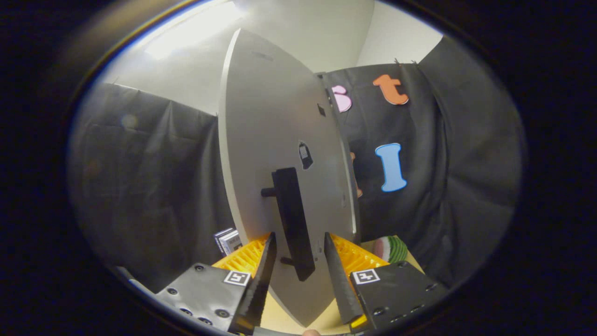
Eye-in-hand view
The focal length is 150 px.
(1) Please report the distance between the lens and the spot at (209, 186). [mm] Reply in plain English.
Solution: I'd say 932mm.
(2) Would the spot at (409, 162) be more than 1000mm from the camera in this shot?
Solution: No.
(3) How far from the camera would you say the spot at (322, 64) is, in mm? Reply in plain English.
Solution: Estimated at 1769mm.
